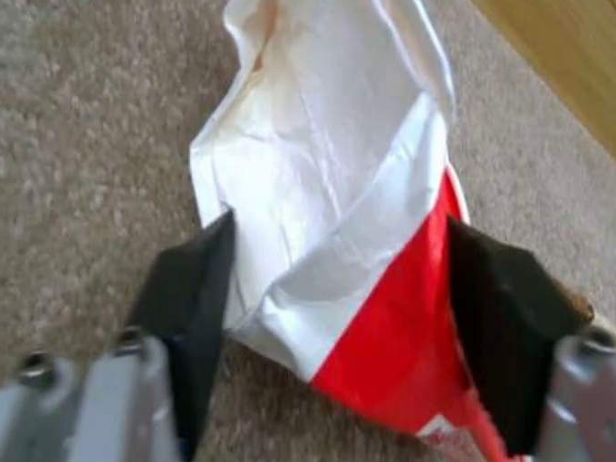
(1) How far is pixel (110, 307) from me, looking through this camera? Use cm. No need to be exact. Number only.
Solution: 13
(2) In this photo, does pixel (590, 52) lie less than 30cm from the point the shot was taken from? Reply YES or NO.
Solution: NO
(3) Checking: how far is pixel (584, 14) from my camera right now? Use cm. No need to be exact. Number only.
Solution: 44
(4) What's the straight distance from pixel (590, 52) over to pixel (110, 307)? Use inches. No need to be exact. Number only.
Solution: 20
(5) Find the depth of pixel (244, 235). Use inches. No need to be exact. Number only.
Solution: 6
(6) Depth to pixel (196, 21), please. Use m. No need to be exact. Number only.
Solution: 0.20
